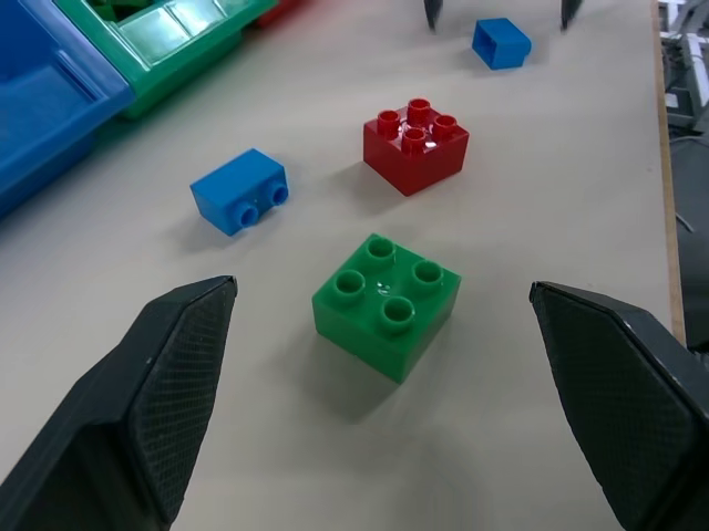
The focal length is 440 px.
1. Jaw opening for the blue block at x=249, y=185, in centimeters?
Approx. 3.5 centimeters.
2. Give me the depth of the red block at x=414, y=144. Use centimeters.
Approx. 16.5 centimeters.
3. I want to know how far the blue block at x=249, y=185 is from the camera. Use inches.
Approx. 6.4 inches.
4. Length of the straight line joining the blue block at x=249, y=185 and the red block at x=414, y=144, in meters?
Approx. 0.064 meters.
